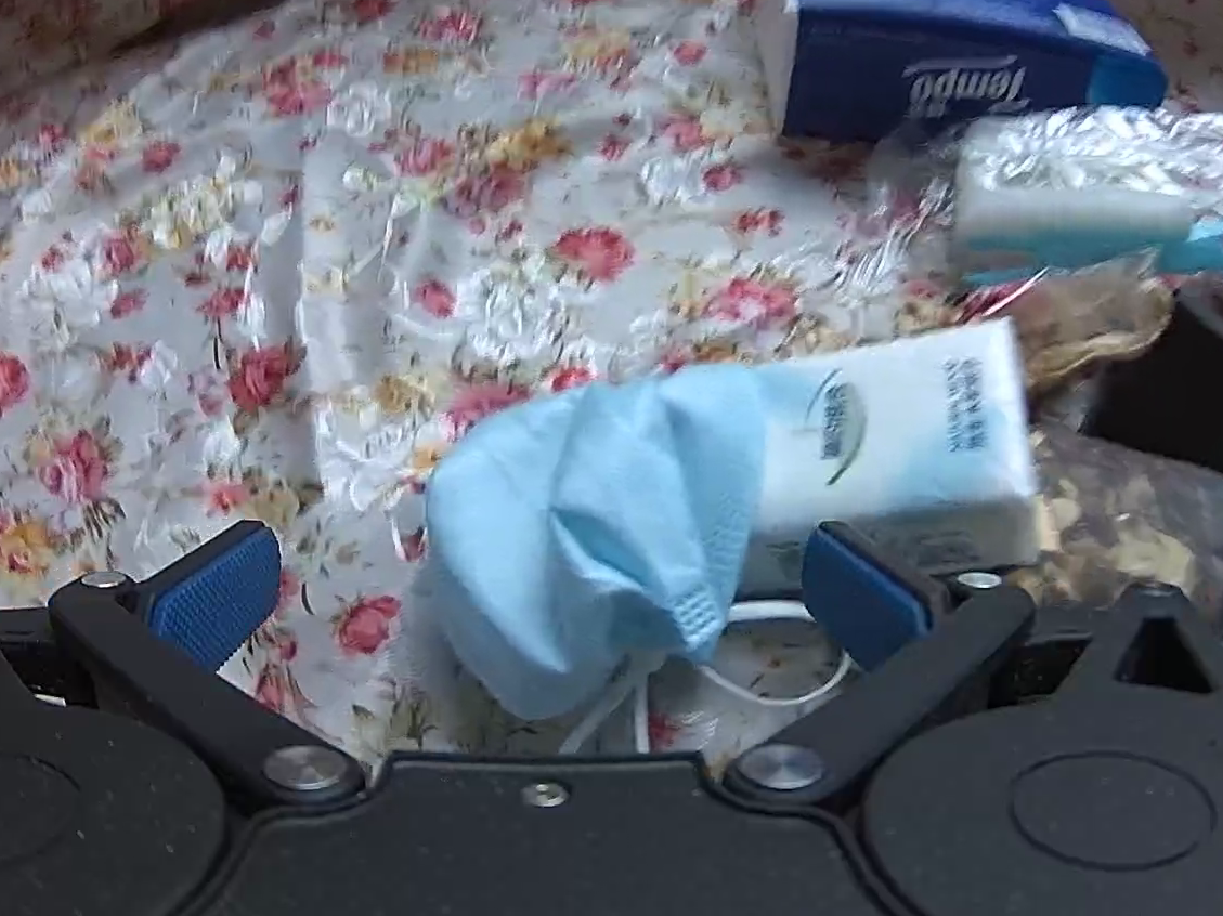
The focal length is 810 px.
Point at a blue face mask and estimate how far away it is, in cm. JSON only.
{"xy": [590, 517], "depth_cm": 14.4}
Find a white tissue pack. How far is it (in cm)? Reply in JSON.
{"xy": [903, 439], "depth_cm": 15.9}
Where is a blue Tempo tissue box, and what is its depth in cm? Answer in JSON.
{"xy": [879, 28], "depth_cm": 24.8}
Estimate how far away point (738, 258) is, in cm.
25.7
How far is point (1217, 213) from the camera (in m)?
0.19
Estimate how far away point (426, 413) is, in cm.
22.2
